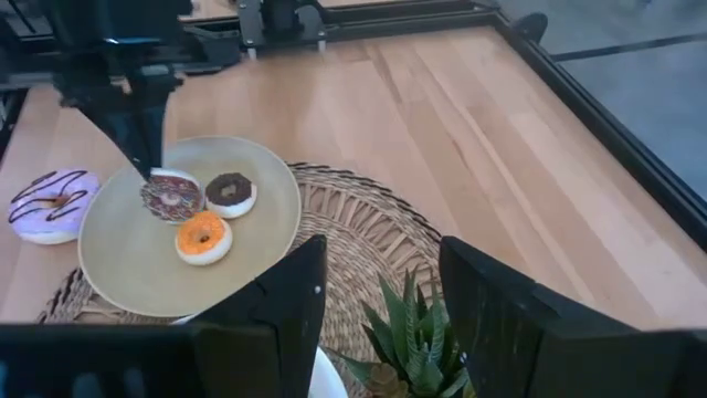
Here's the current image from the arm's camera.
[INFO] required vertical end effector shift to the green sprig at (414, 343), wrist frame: Down 4.0 in.
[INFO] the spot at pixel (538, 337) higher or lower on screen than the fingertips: Lower.
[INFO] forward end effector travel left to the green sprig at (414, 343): 2.9 in.
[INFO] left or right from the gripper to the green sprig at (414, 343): Right.
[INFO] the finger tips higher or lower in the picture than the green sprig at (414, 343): Higher.
